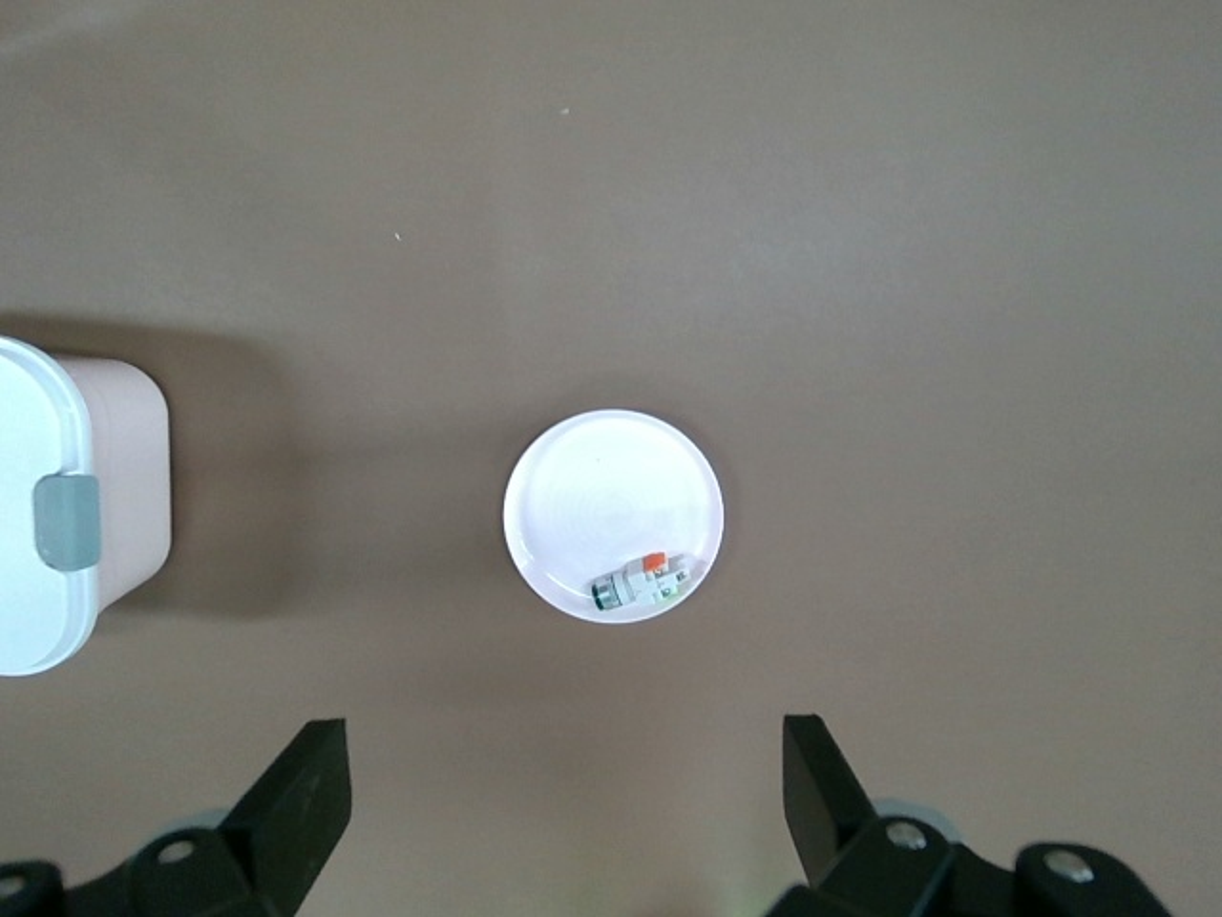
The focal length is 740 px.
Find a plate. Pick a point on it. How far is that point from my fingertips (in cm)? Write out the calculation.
Where the fingertips would meet: at (566, 730), depth ≈ 16.4 cm
Plate: at (613, 488), depth ≈ 63.1 cm
Forward = object depth - fingertip depth = 63.1 - 16.4 = 46.7 cm
Right of the fingertips ≈ 1.0 cm
Down from the fingertips ≈ -3.7 cm
Total distance = sqrt(forward^2 + right^2 + down^2) = sqrt(46.7^2 + 1.0^2 + (-3.7)^2) = 46.9 cm
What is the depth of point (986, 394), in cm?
60.9
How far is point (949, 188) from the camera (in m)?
0.582
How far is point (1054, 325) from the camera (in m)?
0.598
